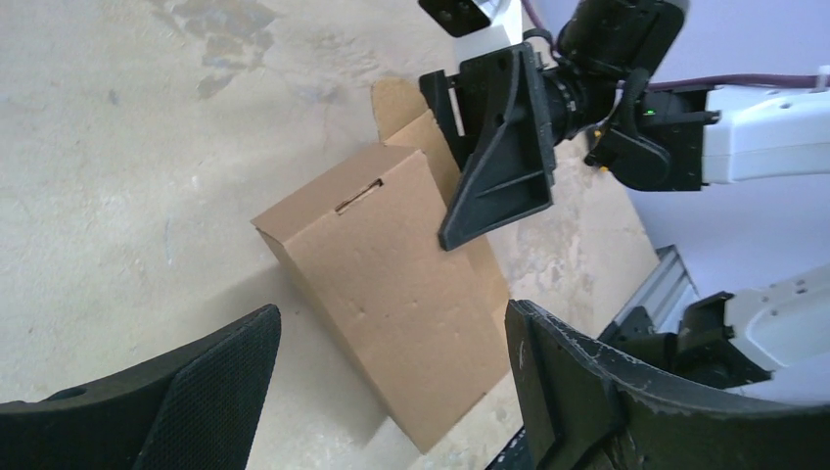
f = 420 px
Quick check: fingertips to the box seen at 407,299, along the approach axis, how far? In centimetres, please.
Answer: About 5.7 centimetres
